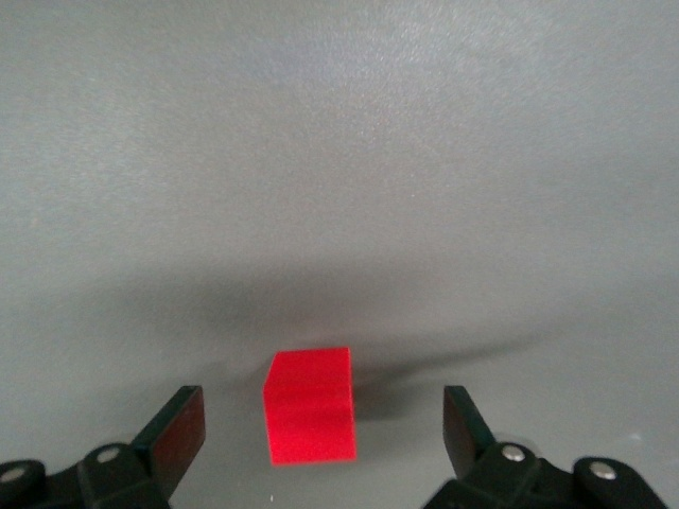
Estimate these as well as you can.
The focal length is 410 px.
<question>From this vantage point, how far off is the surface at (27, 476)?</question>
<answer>It's roughly 97 mm from the lens.</answer>
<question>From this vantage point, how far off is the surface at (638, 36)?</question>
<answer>It's roughly 170 mm from the lens.</answer>
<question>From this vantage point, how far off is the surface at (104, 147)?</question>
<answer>It's roughly 175 mm from the lens.</answer>
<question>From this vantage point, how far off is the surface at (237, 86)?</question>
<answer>It's roughly 171 mm from the lens.</answer>
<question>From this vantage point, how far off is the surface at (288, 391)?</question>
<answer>It's roughly 157 mm from the lens.</answer>
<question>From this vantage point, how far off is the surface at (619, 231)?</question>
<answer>It's roughly 186 mm from the lens.</answer>
